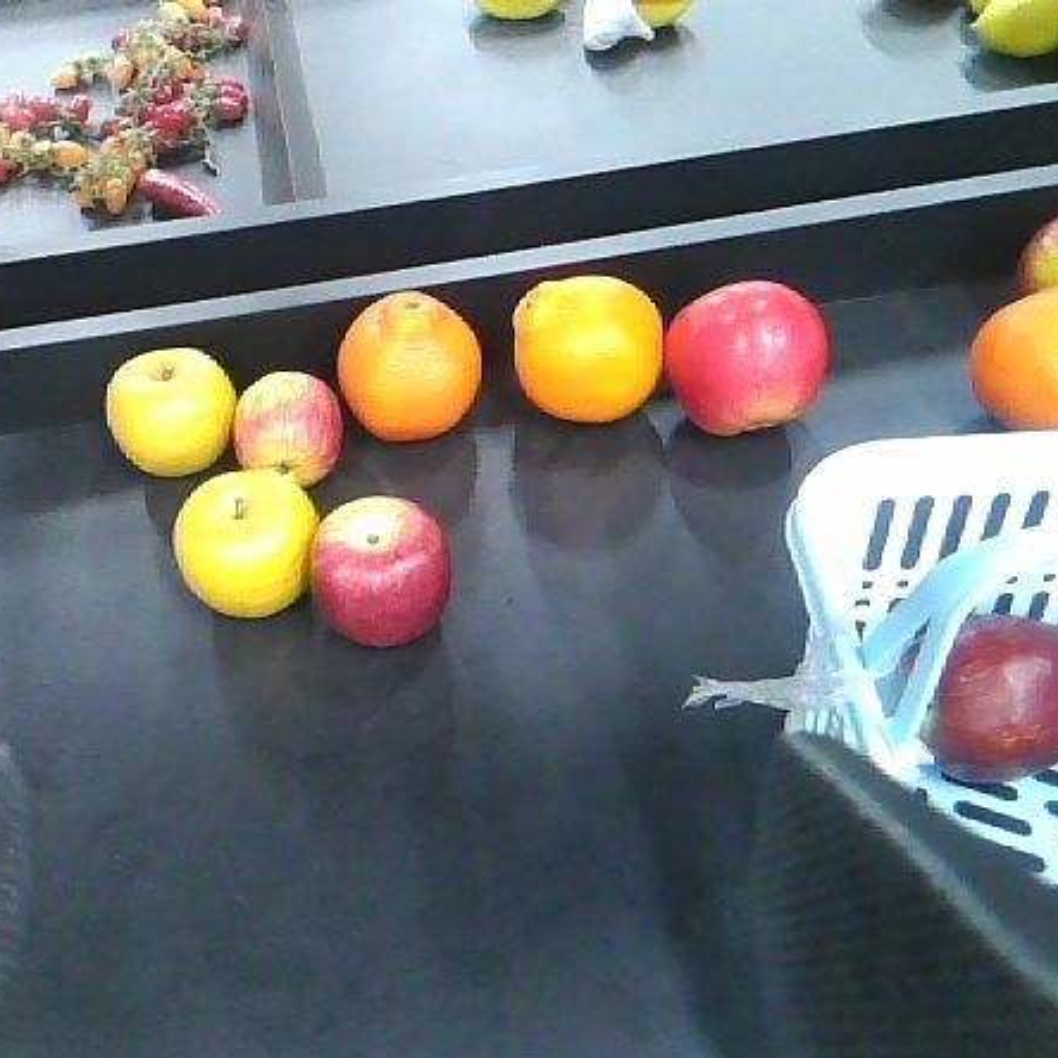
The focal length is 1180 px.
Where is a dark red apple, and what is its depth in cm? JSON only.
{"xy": [1021, 701], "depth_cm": 51.0}
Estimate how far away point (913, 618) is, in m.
0.399
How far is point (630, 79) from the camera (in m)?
1.085
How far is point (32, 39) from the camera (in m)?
1.260
